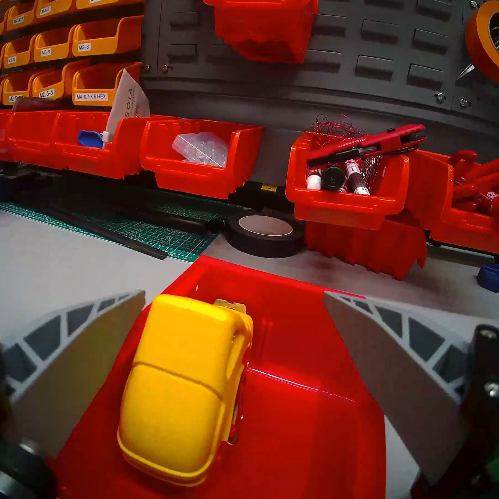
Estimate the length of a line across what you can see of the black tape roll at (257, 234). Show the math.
Physical size ≈ 10.5 cm
Opposite edges: (227, 227), (303, 244)
Size in pixels = √((303 − 227)² + (244 − 227)²) = 78 px
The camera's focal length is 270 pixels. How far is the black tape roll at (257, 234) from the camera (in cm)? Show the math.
Depth = focal length × physical size ÷ size in pixels = 270 × 10.5 ÷ 78 = 36.3 cm
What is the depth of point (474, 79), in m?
0.301
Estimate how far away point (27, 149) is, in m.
0.324
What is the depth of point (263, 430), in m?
0.142
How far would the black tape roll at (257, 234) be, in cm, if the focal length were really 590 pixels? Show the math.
Depth = focal length × physical size ÷ size in pixels = 590 × 10.5 ÷ 78 = 79.4 cm
